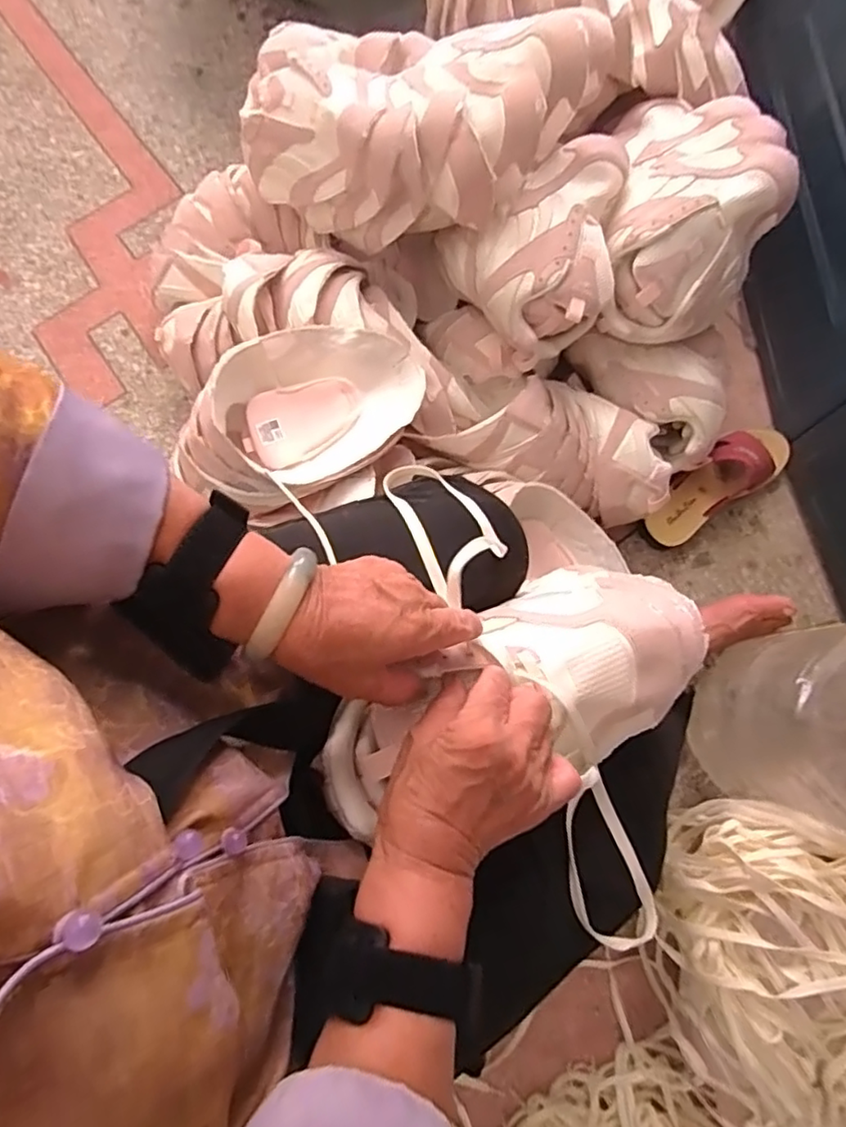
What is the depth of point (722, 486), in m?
0.768
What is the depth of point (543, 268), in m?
0.625
